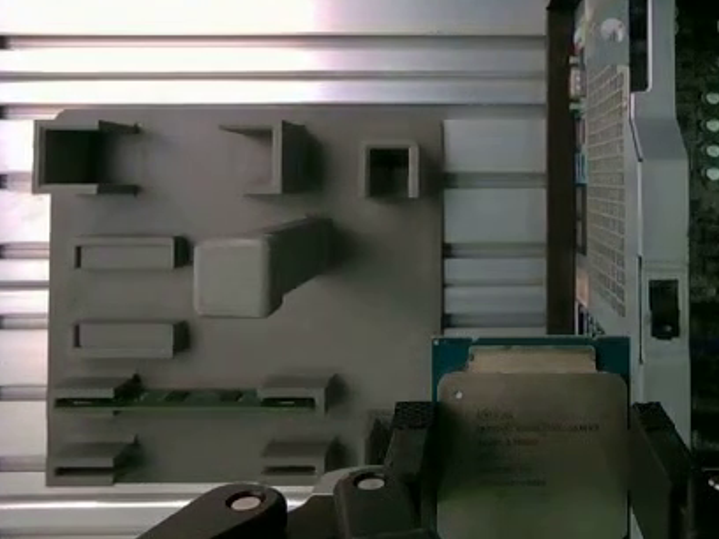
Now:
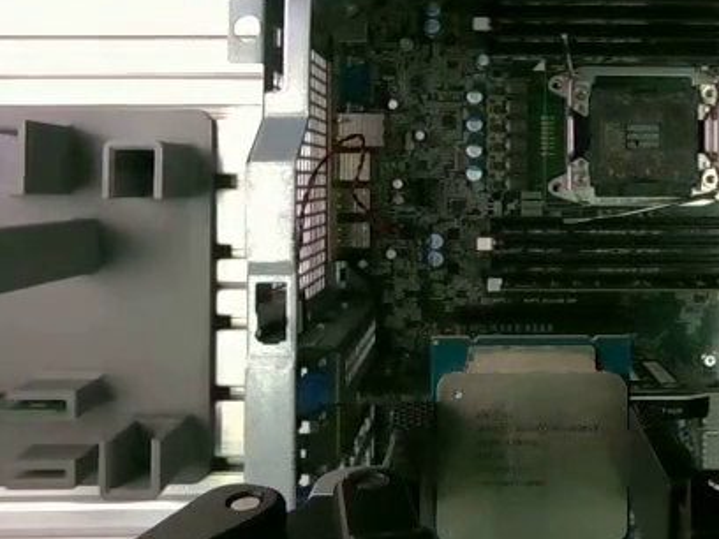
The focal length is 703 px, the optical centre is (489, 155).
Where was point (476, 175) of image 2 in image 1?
[716, 174]
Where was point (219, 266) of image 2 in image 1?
[446, 265]
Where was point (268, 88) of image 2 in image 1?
[634, 89]
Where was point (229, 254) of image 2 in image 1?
[452, 253]
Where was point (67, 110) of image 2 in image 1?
[296, 110]
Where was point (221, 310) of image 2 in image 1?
[447, 309]
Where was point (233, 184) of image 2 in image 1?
[461, 183]
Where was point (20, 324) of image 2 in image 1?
[254, 323]
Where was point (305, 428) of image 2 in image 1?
hidden
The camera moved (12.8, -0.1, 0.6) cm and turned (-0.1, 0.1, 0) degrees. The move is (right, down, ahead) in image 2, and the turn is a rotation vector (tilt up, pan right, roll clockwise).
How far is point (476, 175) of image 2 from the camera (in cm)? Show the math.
Same point in image 1: (716, 174)
Lens distortion: small
Without the rotation = (716, 174) rotated by (0.1, -0.1, 0) degrees = (715, 173)
Shift in x = 715 - 476 = 239 px
Pixels from centre = 715 - 489 = 226 px
Depth = (focal length × move right - pixels from centre × move ahead) / shift = (703 × 12.8 - 226 × 0.6) / 239 = (8998.4 - 135.6) / 239 = 8862.8 / 239 = 37.1 cm
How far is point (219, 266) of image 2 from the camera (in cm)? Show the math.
Same point in image 1: (446, 265)
Lens distortion: small
Without the rotation = (446, 265) rotated by (0.1, -0.1, 0) degrees = (445, 264)
Shift in x = 445 - 219 = 226 px
Pixels from centre = 445 - 489 = -44 px
Depth = (focal length × move right - pixels from centre × move ahead) / shift = (703 × 12.8 - (-44) × 0.6) / 226 = (8998.4 - (-26.4)) / 226 = 9024.8 / 226 = 39.9 cm
